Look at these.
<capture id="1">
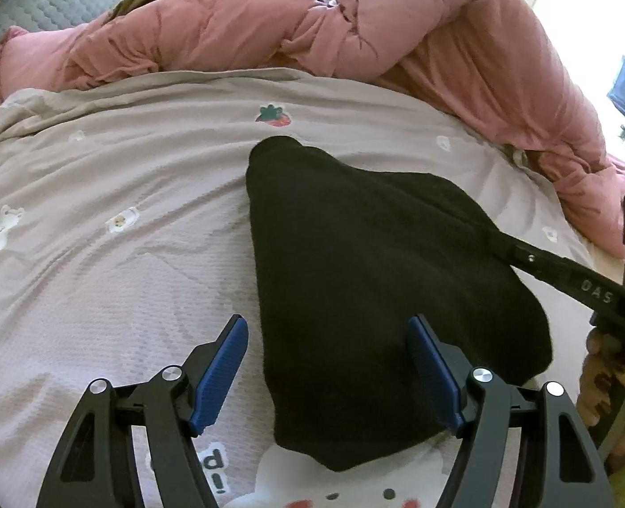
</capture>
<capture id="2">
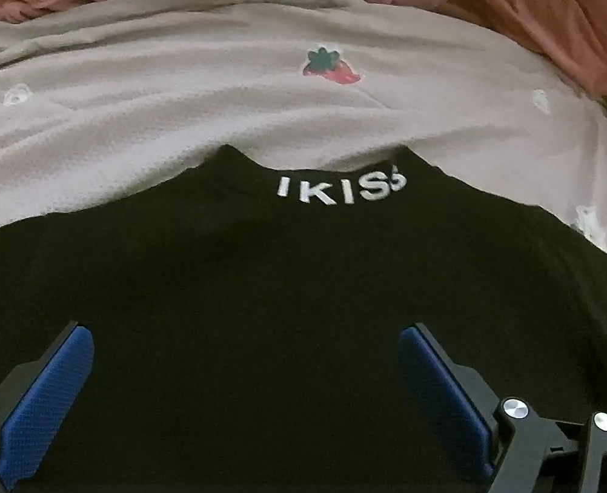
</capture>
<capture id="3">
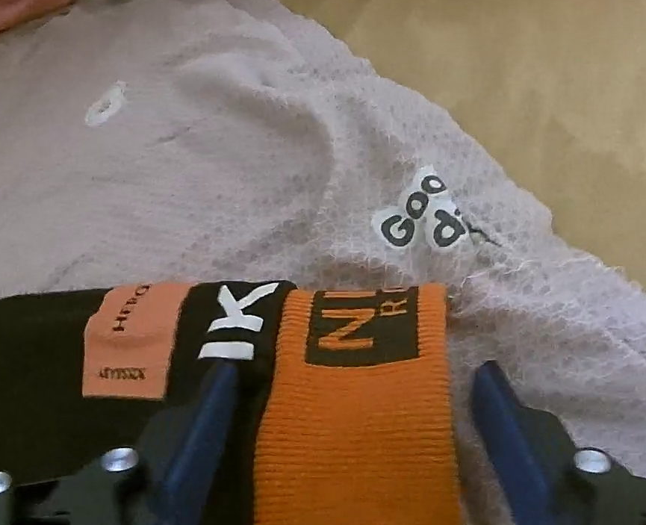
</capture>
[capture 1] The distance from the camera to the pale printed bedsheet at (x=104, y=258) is 18 centimeters.
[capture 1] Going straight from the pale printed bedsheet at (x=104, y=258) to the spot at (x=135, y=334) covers 8 centimeters.
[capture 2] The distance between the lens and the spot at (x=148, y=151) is 24 centimeters.
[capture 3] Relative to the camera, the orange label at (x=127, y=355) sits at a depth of 14 centimeters.
